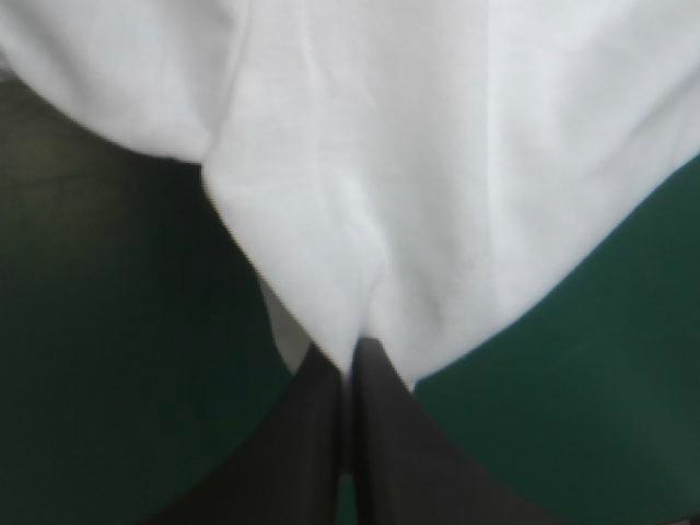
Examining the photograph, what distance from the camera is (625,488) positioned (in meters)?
0.213

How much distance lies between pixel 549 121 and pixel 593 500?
6.06 inches

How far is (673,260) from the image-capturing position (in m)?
0.181

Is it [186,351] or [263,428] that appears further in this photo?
[186,351]

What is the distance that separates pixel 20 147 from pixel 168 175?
3.8 centimetres

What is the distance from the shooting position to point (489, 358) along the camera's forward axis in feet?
0.608

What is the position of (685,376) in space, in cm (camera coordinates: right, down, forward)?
(12.3, 5.1, 19.8)

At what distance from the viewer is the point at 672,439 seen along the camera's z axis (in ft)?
0.681

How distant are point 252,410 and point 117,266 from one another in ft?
0.214

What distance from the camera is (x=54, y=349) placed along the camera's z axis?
0.166 m

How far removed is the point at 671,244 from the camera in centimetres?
17.8

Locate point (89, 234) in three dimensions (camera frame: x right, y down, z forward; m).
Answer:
(-0.073, 0.000, 0.155)

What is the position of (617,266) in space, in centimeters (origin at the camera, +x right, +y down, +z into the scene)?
(8.9, 1.0, 17.9)

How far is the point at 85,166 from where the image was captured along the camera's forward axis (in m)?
0.148

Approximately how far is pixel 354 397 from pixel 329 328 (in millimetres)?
19

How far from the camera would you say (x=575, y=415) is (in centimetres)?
19.9

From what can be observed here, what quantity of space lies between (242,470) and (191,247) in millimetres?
100

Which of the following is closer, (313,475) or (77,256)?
(313,475)

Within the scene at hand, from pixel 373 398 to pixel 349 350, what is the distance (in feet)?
0.064

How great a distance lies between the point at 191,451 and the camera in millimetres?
185

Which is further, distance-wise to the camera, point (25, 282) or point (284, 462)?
point (25, 282)
